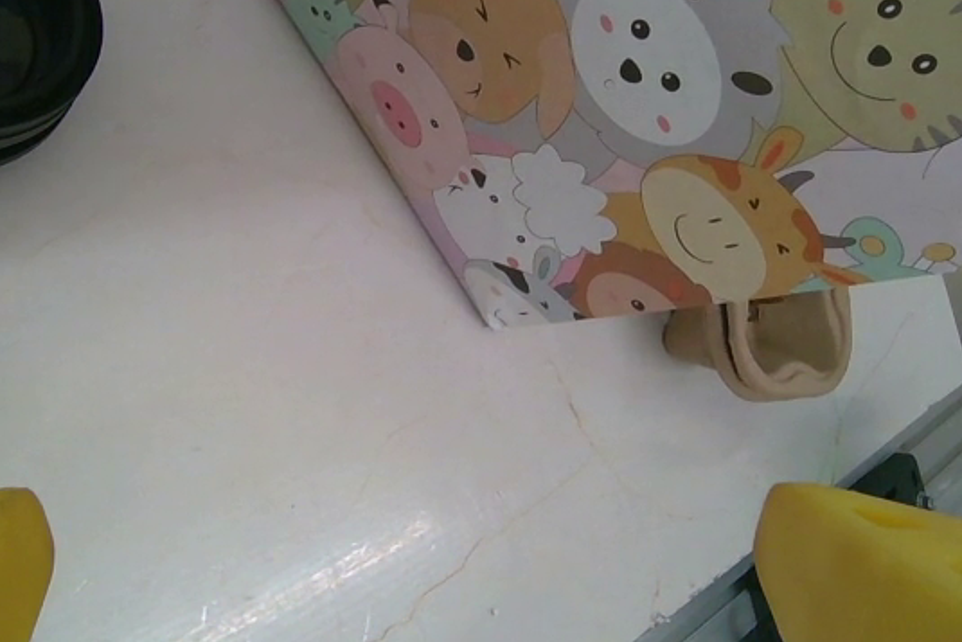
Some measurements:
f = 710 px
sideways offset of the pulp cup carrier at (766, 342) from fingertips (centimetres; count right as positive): +21
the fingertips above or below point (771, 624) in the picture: above
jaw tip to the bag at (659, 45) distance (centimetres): 15
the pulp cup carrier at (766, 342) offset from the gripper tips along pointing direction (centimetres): 26
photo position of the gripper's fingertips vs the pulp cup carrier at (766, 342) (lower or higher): lower
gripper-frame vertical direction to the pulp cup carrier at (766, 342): down
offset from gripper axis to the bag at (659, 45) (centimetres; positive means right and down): (+7, -4)
